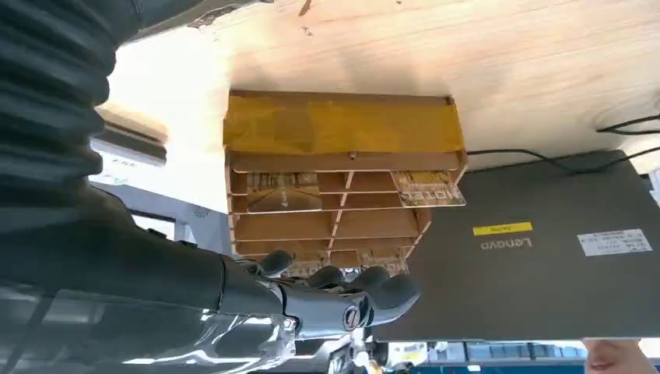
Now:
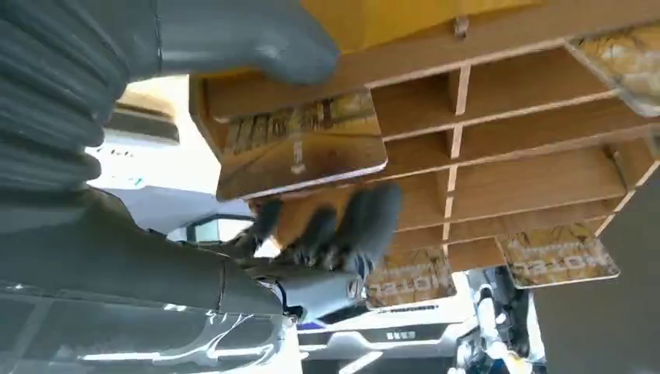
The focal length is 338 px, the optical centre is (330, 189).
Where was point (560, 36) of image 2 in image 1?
[388, 167]
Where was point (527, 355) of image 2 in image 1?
[385, 364]
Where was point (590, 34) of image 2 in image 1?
[399, 170]
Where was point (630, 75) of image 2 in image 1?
[405, 189]
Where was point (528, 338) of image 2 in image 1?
[387, 349]
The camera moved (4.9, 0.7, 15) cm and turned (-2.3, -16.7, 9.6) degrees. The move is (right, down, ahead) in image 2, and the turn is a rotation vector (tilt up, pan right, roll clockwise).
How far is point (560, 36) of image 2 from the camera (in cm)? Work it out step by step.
Match in image 1: (388, 167)
Lens distortion: small
With the camera's turn undone = (388, 167) rotated by (2.3, 16.7, -9.6) degrees = (492, 131)
Shift in y = 131 - 36 = 95 px
Pixels from centre = 131 - 189 = -58 px
Depth = (focal length * move down - pixels from centre * move ahead) / shift = (338 * 0.7 - (-58) * 15) / 95 = (236.6 - (-870)) / 95 = 1106.6 / 95 = 11.6 cm
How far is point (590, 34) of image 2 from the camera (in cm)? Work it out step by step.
Match in image 1: (399, 170)
Lens distortion: small
With the camera's turn undone = (399, 170) rotated by (2.3, 16.7, -9.6) degrees = (505, 132)
Shift in y = 132 - 34 = 98 px
Pixels from centre = 132 - 189 = -57 px
Depth = (focal length * move down - pixels from centre * move ahead) / shift = (338 * 0.7 - (-57) * 15) / 98 = (236.6 - (-855)) / 98 = 1091.6 / 98 = 11.1 cm
